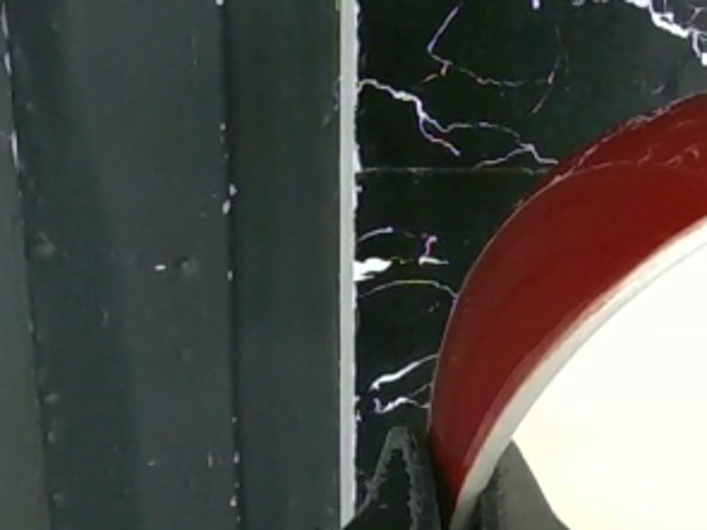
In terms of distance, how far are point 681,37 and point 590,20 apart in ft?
0.13

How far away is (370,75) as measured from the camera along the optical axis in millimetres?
312

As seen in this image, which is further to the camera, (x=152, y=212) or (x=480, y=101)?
(x=480, y=101)

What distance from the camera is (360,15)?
0.31 metres

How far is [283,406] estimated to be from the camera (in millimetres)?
327

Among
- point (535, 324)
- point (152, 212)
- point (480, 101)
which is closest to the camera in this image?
point (535, 324)

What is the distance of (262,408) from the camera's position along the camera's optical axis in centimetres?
32.4

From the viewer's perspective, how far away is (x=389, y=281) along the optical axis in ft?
1.08

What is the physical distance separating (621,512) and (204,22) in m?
0.20

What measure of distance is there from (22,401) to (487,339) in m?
0.22

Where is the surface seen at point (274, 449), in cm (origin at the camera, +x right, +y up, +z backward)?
(-2.7, -6.4, -32.9)

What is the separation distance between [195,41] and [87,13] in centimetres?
3.1

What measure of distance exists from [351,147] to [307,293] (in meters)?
0.05

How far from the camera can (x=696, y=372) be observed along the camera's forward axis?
0.16 m

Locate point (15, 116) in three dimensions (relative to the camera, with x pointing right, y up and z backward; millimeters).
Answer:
(-95, 42, -284)

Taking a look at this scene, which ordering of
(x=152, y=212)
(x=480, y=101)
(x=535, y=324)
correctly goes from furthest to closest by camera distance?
(x=480, y=101) > (x=152, y=212) > (x=535, y=324)

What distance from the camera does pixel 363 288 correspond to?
1.070 feet

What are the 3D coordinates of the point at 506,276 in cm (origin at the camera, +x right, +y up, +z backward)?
(2.1, -0.2, -12.6)

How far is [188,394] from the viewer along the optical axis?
31.4cm

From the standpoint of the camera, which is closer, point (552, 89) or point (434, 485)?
point (434, 485)

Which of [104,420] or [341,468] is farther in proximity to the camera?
[341,468]

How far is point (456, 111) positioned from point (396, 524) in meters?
0.24

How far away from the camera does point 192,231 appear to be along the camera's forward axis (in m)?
0.30
